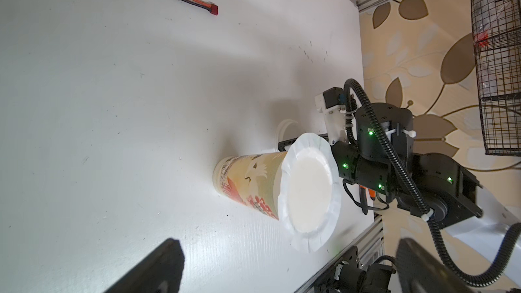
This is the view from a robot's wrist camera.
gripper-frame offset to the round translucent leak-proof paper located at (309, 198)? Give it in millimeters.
right by 21, then down by 87, then forward by 117
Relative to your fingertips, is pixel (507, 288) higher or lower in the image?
Lower
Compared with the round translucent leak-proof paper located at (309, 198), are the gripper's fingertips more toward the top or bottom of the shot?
Bottom
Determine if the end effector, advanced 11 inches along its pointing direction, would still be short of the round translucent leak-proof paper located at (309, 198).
Nope
